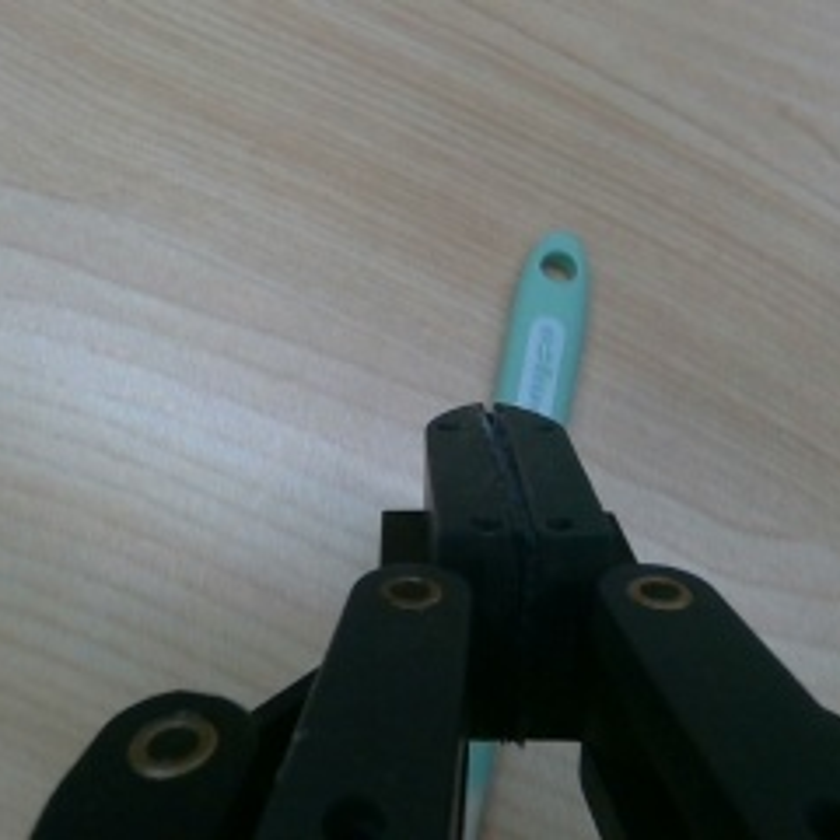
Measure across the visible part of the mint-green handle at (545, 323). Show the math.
Real span ≈ 1.4 cm
Endpoints: (512, 317), (581, 330)
Span in the image = √((581 - 512)² + (330 - 317)²) = 70 px
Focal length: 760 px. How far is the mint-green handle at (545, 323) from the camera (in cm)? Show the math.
Depth = focal length × real span / span in the image = 760 × 1.4 / 70 = 15.2 cm
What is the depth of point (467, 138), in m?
0.166
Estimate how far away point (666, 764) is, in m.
0.058
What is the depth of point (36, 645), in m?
0.133
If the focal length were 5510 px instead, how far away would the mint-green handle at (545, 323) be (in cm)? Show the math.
Depth = focal length × real span / span in the image = 5510 × 1.4 / 70 = 110.2 cm
